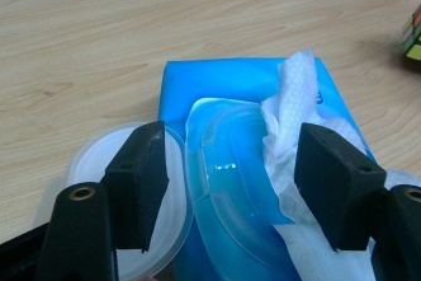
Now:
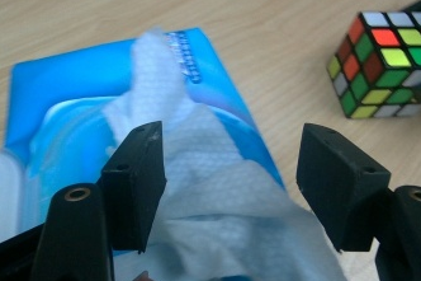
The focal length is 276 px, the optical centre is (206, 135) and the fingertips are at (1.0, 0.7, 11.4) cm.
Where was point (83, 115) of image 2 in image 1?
[226, 110]
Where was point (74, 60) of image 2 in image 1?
[216, 66]
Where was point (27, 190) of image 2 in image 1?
[188, 159]
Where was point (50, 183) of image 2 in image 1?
[212, 157]
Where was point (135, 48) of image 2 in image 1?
[288, 63]
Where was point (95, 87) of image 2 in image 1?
[233, 90]
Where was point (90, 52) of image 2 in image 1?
[229, 62]
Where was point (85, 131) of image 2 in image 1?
[231, 123]
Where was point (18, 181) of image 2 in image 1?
[179, 151]
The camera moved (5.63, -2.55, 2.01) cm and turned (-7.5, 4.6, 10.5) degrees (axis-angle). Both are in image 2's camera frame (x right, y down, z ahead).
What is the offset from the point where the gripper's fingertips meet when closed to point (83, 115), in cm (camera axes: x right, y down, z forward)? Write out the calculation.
In image 1: (226, 110)
Lens distortion: small
Corrected for the turn = (226, 110) rotated by (7.5, -4.6, -10.5) degrees = (196, 72)
Parallax in x = 196 − 83 = 113 px
Pixels from centre = 196 − 206 = -10 px
Depth = (focal length × move right − pixels from centre × move ahead) / parallax = (276 × 5.63 − (-10) × 2.01) / 113 = (1553.88 − (-20.1)) / 113 = 1573.98 / 113 = 13.9 cm
Right of the camera = (x − centre x) × depth / focal length = (83 − 206) × 13.9 / 276 = -6.2 cm
Down from the camera = (y − centre y) × depth / focal length = (115 − 135) × 13.9 / 276 = -1.0 cm
From the fingertips = (right, down, depth) − fingertips = (-6.2, -1.0, 13.9) − (1.0, 0.7, 11.4) = (-7.2, -1.7, 2.5) cm
Between the fingers? no
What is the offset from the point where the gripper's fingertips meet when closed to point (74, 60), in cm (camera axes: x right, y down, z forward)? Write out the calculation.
In image 1: (216, 66)
Lens distortion: small
Corrected for the turn = (216, 66) rotated by (7.5, -4.6, -10.5) degrees = (177, 27)
Parallax in x = 177 − 74 = 103 px
Pixels from centre = 177 − 206 = -29 px
Depth = (focal length × move right − pixels from centre × move ahead) / parallax = (276 × 5.63 − (-29) × 2.01) / 103 = (1553.88 − (-58.29)) / 103 = 1612.17 / 103 = 15.7 cm
Right of the camera = (x − centre x) × depth / focal length = (74 − 206) × 15.7 / 276 = -7.5 cm
Down from the camera = (y − centre y) × depth / focal length = (60 − 135) × 15.7 / 276 = -4.3 cm
From the fingertips = (right, down, depth) − fingertips = (-7.5, -4.3, 15.7) − (1.0, 0.7, 11.4) = (-8.5, -5.0, 4.3) cm
Between the fingers? no
